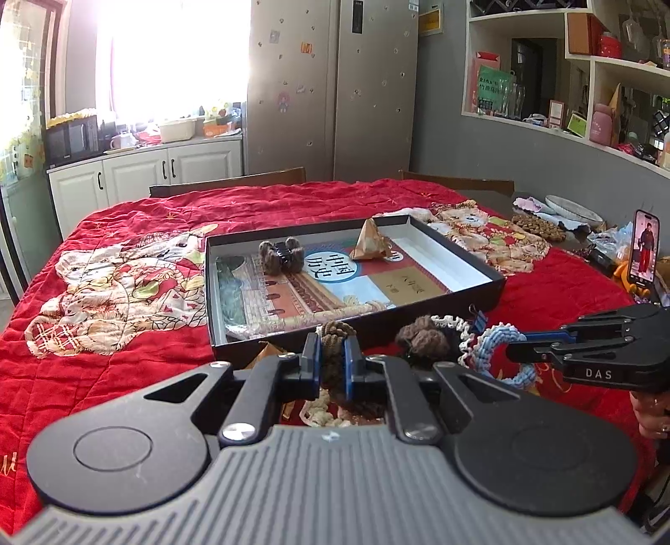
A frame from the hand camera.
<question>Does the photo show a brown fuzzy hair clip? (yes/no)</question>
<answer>Yes.</answer>
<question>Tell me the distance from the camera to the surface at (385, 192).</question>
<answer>About 29.3 inches.</answer>
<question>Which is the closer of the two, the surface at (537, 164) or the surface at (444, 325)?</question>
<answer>The surface at (444, 325).</answer>
